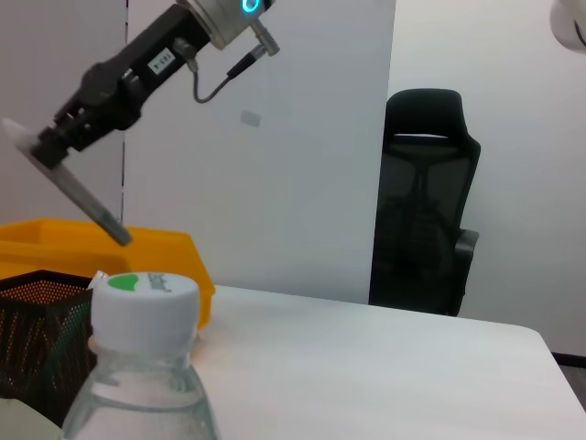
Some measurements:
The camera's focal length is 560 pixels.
the point at (406, 63) depth (centimetres) ... 234
closer: the point at (534, 94) or the point at (329, 351) ... point at (329, 351)
Euclidean distance the point at (534, 94) to the point at (406, 63) (centimetres) ... 53
camera depth of the point at (407, 194) (centimetres) ... 226
the point at (179, 391) z distance from camera (centimetres) ... 17
straight-line distance the point at (329, 351) to the point at (515, 250) (centimetres) ... 201
the point at (40, 372) depth from viewpoint (centimetres) ... 38
